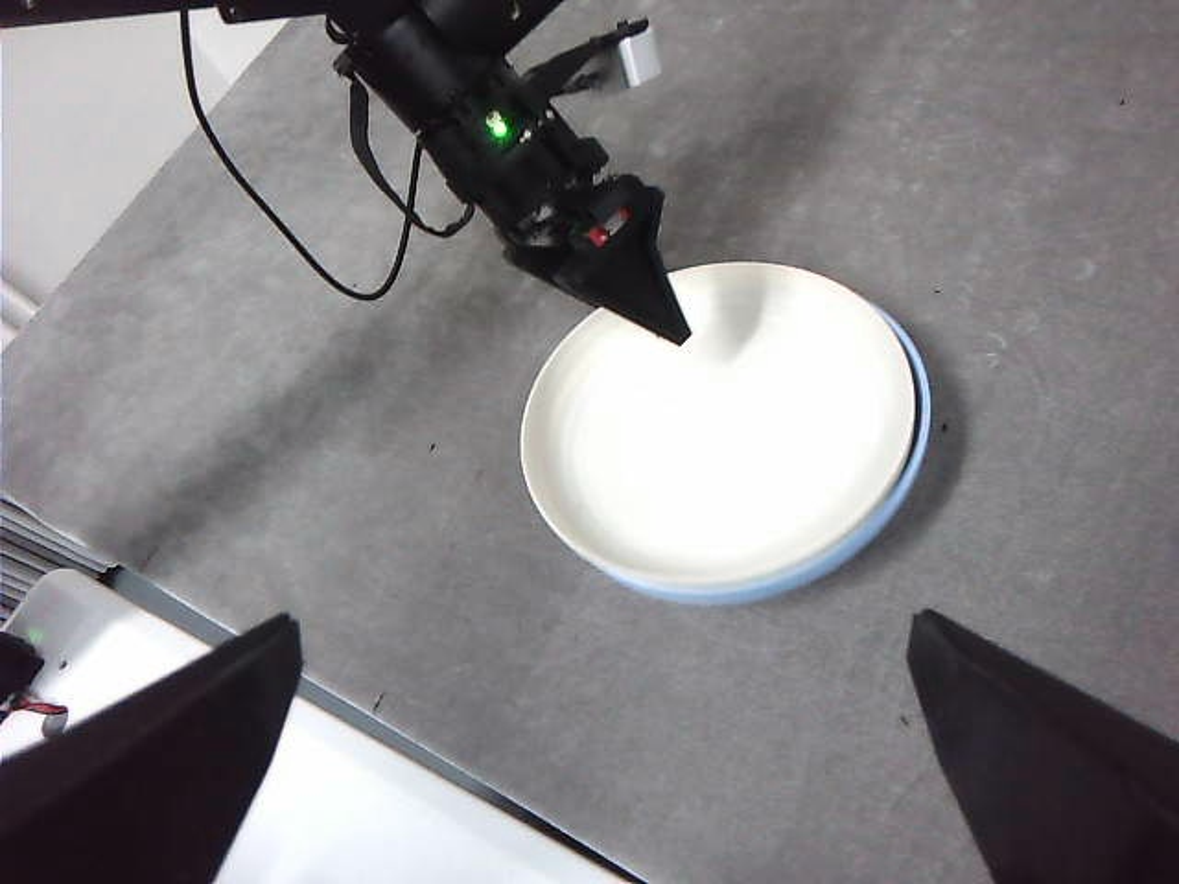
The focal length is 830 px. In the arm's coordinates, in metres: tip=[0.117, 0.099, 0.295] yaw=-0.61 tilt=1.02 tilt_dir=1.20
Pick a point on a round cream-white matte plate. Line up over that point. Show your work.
Round cream-white matte plate: at (710, 461)
Where the gripper would land: (854, 881)
Gap right in the image ≈ -0.039 m
Gap up in the image ≈ 0.195 m
Image right, in the arm's axes = (cos(yaw), sin(yaw)) = (cos(-0.61), sin(-0.61)) = (0.820, -0.573)
Image up, in the arm's axes = (-sin(yaw), cos(yaw)) = (0.573, 0.820)
Move = gap right × image right + gap up × image up = -0.039 × (0.820, -0.573) + 0.195 × (0.573, 0.820) = (0.080, 0.182) m
New position = tip + move = (0.117, 0.099) + (0.080, 0.182) = (0.197, 0.281) m
Length of the move = √(0.080² + 0.182²) = 0.199 m
Lined up to begin with (within 0.02 m)? 0.199 ≥ 0.02, so no
